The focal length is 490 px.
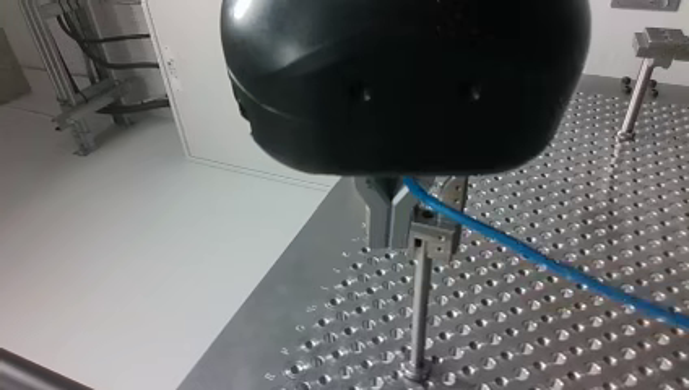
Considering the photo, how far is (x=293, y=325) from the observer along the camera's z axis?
13.48 inches

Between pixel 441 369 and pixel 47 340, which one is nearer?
pixel 441 369

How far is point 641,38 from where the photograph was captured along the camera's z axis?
1.484ft

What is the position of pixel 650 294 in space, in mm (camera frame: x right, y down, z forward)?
(215, 64, 353)

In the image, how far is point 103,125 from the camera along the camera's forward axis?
79.82 inches

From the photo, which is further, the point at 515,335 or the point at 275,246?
the point at 275,246

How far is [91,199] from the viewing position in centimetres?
166.6

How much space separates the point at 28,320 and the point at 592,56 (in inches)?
58.43

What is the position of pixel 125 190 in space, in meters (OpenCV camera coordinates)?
(-0.759, -0.050, 1.691)

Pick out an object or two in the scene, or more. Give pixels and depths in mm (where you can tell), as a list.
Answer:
- blue cable [520,247]
- clip [431,239]: 234 mm

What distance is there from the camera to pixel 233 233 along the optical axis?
1492 mm

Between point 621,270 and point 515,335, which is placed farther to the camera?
point 621,270

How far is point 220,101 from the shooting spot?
1603mm

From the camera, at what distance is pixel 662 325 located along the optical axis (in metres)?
0.331

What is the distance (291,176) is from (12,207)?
93.1 cm

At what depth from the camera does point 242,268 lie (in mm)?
1369

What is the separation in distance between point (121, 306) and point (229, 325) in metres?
1.084

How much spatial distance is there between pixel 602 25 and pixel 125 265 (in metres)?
1.326
